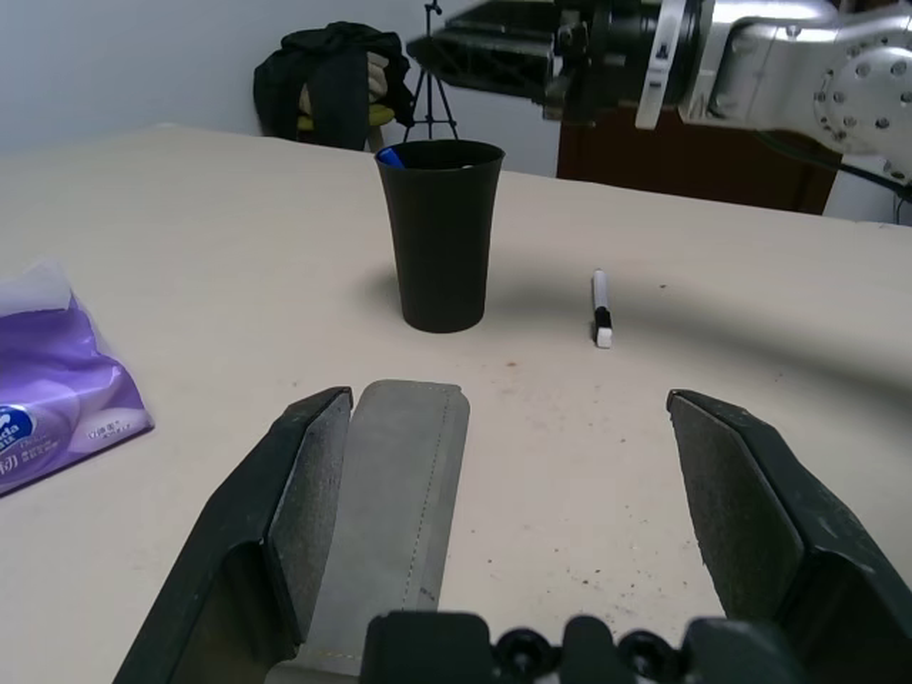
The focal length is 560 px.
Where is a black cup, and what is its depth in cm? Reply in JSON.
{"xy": [442, 195], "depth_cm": 32.8}
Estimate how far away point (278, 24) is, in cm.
164.3
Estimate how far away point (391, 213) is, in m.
0.35
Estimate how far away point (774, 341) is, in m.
0.37
